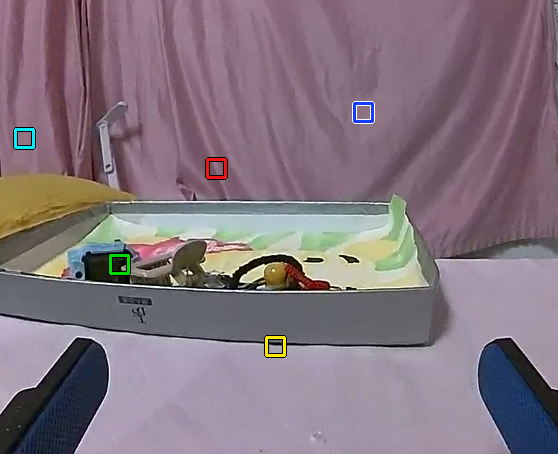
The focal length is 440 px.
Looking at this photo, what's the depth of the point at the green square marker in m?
0.31m
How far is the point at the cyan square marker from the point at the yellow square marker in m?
1.77m
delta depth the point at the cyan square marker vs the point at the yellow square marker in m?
1.34m
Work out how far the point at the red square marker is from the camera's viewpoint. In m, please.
1.49m
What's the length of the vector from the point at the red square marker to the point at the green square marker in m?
1.20m
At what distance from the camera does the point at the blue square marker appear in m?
1.32m
